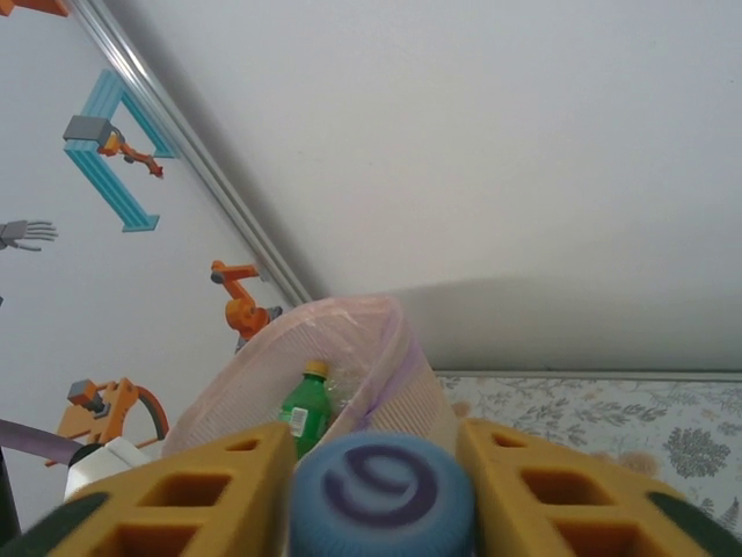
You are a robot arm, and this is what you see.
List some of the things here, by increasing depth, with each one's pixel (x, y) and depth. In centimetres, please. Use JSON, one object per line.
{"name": "pink trash bin", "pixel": [368, 344], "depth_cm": 53.7}
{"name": "green plastic bottle", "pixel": [307, 411], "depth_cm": 54.3}

